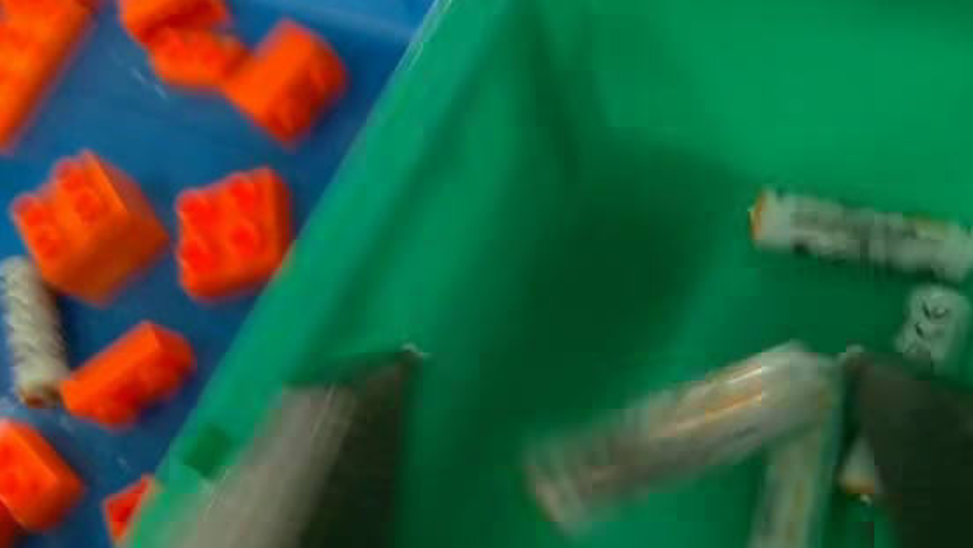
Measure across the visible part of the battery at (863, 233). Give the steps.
Actual span ≈ 1.4 cm
Opposite edges: (859, 261), (868, 209)
Span in the image = √((868 − 859)² + (261 − 209)²) = 53 px
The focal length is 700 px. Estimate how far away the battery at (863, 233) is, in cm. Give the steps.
Distance from the camera = focal length × actual span / span in the image = 700 × 1.4 / 53 = 18.5 cm
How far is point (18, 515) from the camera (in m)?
0.202
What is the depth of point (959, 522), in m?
0.071
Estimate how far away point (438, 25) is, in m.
0.136
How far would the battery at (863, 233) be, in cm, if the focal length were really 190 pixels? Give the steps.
Distance from the camera = focal length × actual span / span in the image = 190 × 1.4 / 53 = 5.0 cm
